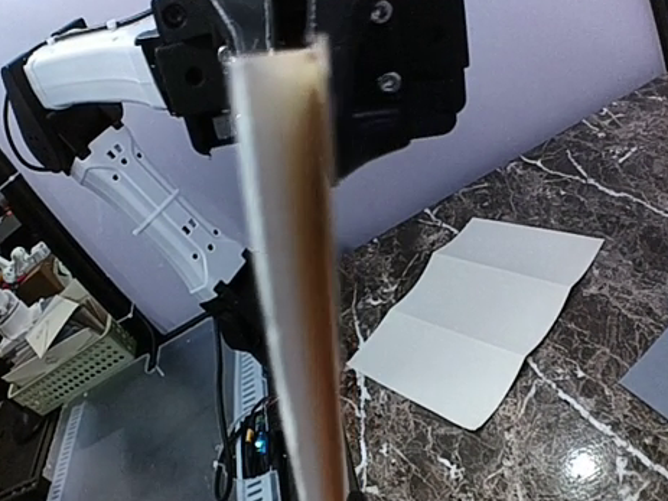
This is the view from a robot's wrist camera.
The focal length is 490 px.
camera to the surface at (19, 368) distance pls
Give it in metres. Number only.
0.709

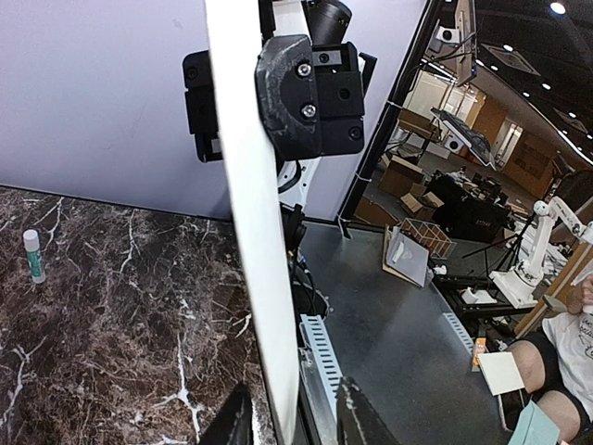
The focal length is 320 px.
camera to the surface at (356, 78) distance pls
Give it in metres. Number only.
0.164

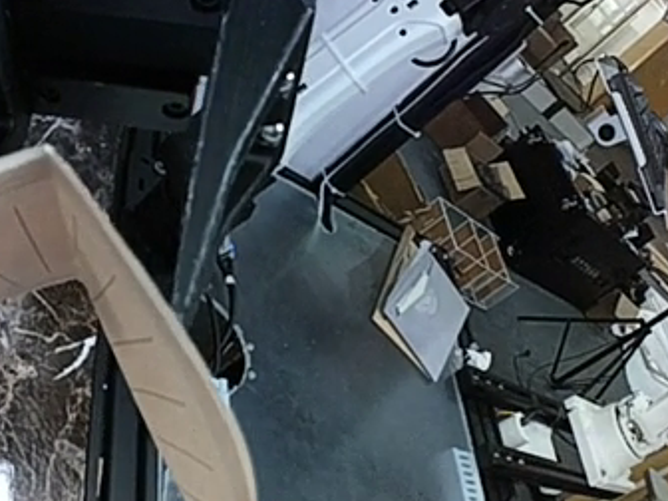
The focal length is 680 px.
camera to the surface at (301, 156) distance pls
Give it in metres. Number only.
0.849

